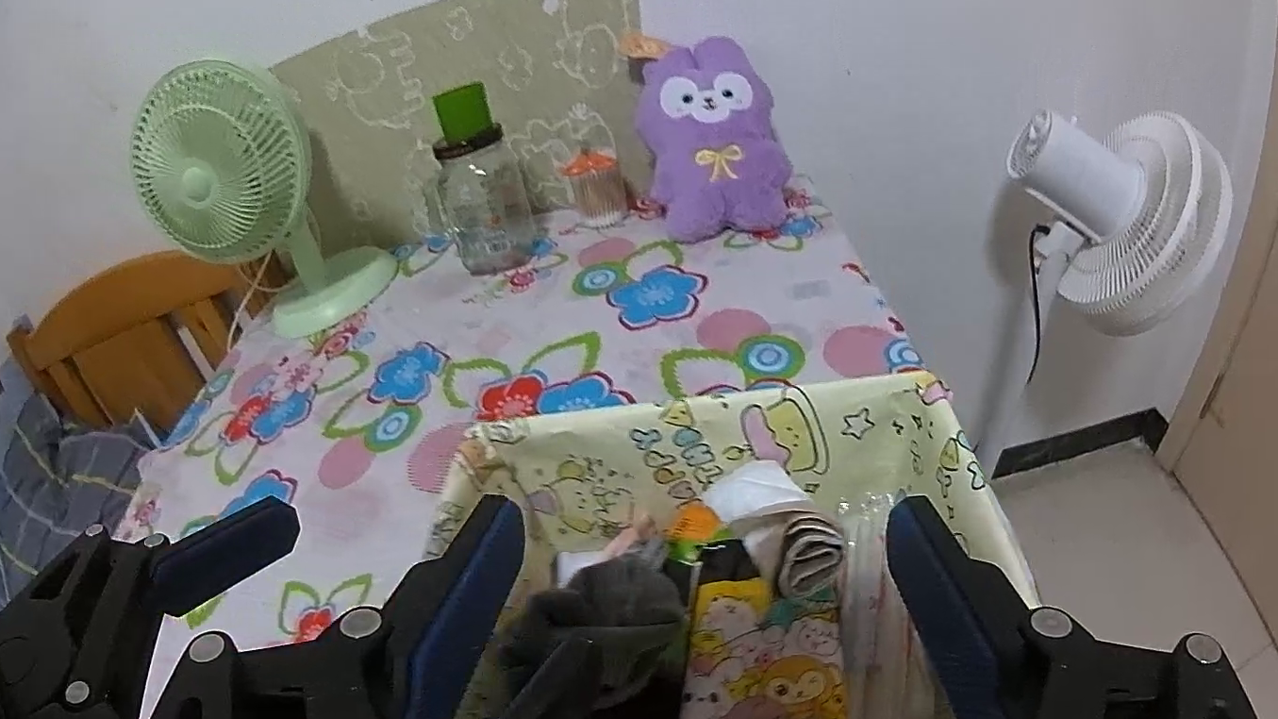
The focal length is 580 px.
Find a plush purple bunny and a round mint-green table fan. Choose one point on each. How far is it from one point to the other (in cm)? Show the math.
Plush purple bunny: at (714, 136), depth ≈ 51.8 cm
Round mint-green table fan: at (224, 164), depth ≈ 36.2 cm
Difference in the image plane ≈ 43.4 cm
Depth difference = 51.8 - 36.2 = 15.6 cm
Total distance = √(difference in the image plane² + depth difference²) = √(43.4² + 15.6²) = 46.1 cm
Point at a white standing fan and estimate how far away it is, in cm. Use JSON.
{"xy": [1123, 221], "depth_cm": 51.6}
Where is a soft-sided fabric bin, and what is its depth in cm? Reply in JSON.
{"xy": [804, 452], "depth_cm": 23.4}
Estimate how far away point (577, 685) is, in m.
0.10
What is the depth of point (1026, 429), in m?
1.05
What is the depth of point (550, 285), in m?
0.52
